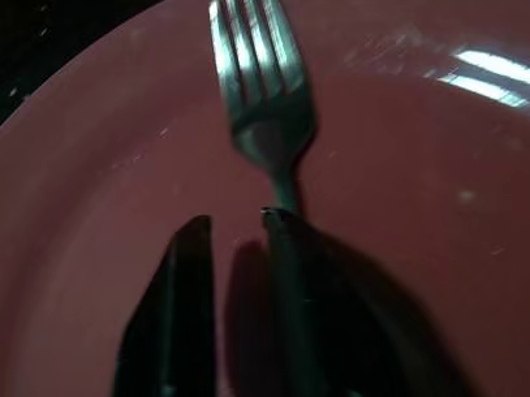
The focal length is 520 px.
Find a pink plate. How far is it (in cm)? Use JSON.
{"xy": [460, 162], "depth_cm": 12.1}
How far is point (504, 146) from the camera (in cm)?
12.0
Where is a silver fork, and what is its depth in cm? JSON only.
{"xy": [259, 68], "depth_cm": 14.9}
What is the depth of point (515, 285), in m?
0.098
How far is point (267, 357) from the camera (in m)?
0.104
